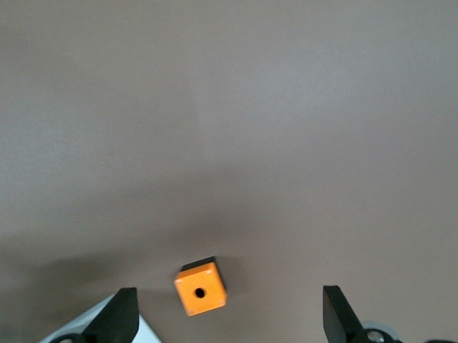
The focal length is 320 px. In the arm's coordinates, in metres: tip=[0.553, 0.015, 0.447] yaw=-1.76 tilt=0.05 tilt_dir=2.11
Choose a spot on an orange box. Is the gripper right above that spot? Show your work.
Orange box: pixel (199, 285)
Where the gripper would land: (251, 175)
Error right in the picture ≈ -0.097 m
Error up in the picture ≈ -0.200 m
Picture right, in the arm's axes = (cos(yaw), sin(yaw)) = (cos(-1.76), sin(-1.76)) = (-0.188, -0.982)
Picture up, in the arm's axes = (-sin(yaw), cos(yaw)) = (0.982, -0.188)
Move = error right * picture right + error up * picture up = -0.097 * (-0.188, -0.982) + (-0.200) * (0.982, -0.188) = (-0.178, 0.133) m
Target = tip + move = (0.553, 0.015) + (-0.178, 0.133) = (0.375, 0.148) m
Length of the move = sqrt((-0.178)^2 + 0.133^2) = 0.222 m
Lined up (within 0.02 m)? 0.222 >= 0.02, so no
